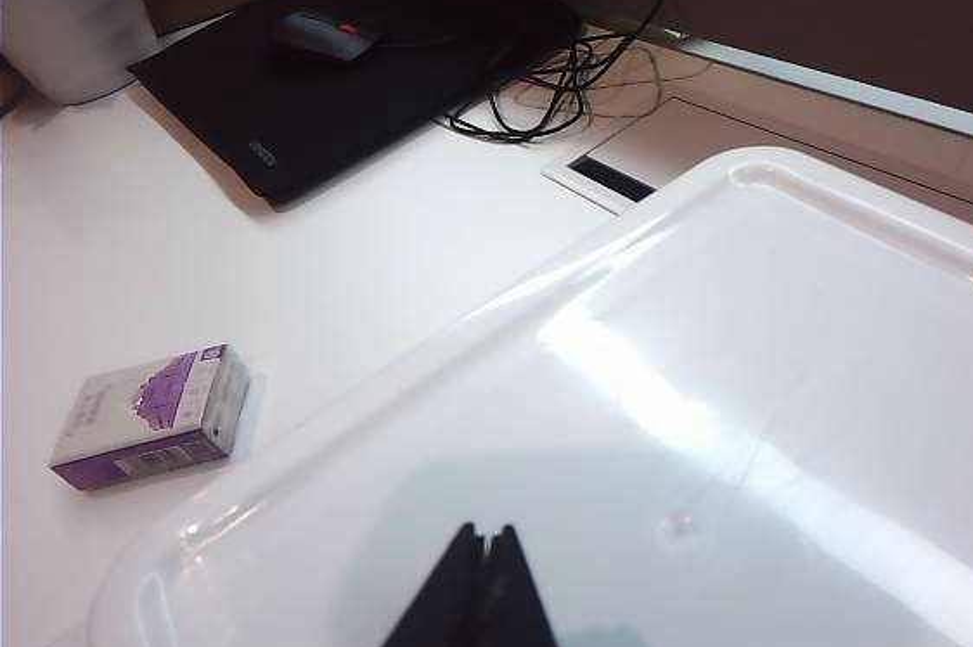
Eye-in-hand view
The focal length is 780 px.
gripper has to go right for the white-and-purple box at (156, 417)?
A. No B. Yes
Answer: A
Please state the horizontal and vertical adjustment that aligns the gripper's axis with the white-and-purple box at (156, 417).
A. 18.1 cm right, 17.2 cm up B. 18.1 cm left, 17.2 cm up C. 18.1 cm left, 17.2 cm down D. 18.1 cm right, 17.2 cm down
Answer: C
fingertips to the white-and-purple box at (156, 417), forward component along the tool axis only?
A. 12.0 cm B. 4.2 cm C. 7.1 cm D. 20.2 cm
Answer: D
